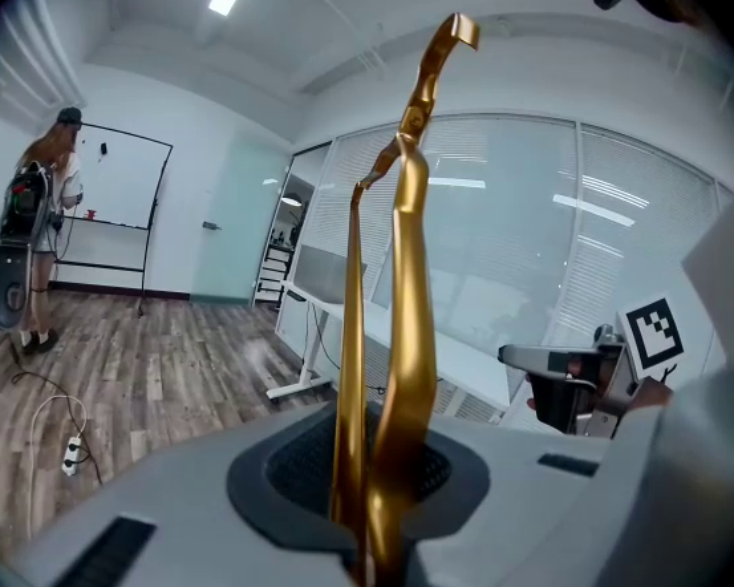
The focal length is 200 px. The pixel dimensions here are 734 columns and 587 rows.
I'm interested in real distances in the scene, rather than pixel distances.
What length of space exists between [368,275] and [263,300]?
2.404m

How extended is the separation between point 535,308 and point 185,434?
78.36 inches

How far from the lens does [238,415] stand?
96.6cm

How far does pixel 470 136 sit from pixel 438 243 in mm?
883

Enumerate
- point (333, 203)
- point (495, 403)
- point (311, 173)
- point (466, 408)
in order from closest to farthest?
point (495, 403), point (466, 408), point (333, 203), point (311, 173)

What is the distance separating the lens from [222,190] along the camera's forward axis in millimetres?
2072

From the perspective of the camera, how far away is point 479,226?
1135 mm

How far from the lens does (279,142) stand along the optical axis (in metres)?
2.387

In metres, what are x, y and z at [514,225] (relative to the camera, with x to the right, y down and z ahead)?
(0.863, -0.409, 1.019)

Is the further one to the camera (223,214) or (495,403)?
(223,214)

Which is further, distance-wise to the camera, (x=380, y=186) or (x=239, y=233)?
(x=239, y=233)

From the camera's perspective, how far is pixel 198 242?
203.5 centimetres

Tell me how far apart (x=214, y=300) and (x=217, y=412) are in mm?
1992

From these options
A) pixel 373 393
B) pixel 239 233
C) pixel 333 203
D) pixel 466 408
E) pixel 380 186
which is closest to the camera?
pixel 466 408

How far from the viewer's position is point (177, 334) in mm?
1411

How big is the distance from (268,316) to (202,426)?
1996mm

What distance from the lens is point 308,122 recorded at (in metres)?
2.477

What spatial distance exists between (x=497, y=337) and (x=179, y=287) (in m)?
3.296

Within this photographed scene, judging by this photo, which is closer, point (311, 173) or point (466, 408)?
point (466, 408)

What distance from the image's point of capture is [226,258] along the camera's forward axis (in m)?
2.361

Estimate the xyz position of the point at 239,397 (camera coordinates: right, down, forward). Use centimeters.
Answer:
(-85.7, 69.8, 110.3)

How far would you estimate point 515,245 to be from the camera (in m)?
1.011

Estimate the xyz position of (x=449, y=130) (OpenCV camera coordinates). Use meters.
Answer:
(0.648, -1.271, 1.291)
